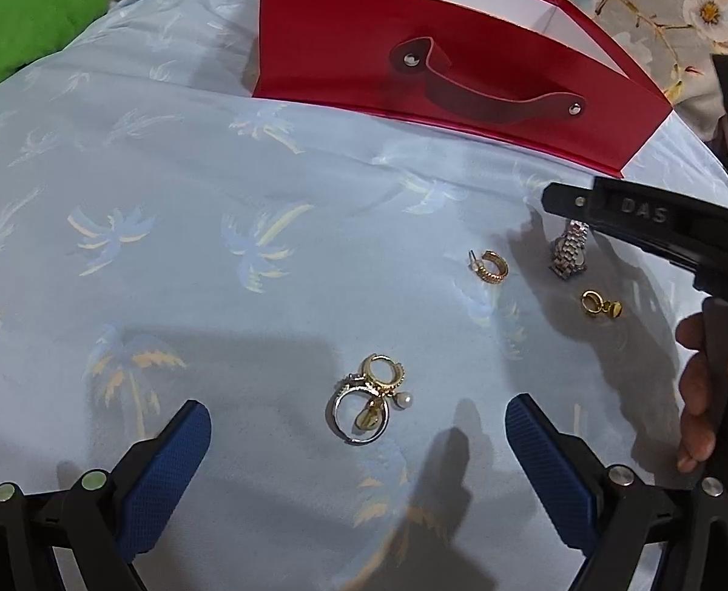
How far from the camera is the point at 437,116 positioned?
23.7 cm

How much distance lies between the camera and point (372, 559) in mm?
99

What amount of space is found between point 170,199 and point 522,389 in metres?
0.18

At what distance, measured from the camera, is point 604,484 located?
0.210ft

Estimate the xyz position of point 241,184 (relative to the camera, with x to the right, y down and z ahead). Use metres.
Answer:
(-0.061, -0.055, 0.174)

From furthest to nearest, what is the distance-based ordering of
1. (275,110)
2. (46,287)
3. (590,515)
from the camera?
(275,110) > (46,287) > (590,515)

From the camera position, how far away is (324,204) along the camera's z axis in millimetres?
176

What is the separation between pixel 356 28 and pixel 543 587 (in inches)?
11.41

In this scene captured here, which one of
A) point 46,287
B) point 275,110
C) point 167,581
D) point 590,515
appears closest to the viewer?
point 590,515

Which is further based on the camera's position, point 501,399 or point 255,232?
point 255,232

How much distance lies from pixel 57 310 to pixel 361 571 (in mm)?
154

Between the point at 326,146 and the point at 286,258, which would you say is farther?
the point at 326,146

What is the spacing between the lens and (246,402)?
12.0 cm

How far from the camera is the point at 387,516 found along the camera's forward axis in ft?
0.35

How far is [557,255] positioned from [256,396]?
6.63 inches

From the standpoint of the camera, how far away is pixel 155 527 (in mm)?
66

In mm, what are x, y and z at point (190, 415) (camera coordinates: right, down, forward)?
(-49, 35, 95)

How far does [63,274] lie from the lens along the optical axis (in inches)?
5.00

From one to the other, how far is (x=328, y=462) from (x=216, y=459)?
0.04 metres

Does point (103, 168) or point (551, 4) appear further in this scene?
point (551, 4)

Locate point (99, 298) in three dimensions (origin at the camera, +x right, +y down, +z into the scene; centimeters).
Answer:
(-10.9, 0.2, 12.6)

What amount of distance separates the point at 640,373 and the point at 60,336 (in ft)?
0.92

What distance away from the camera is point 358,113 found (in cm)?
22.2
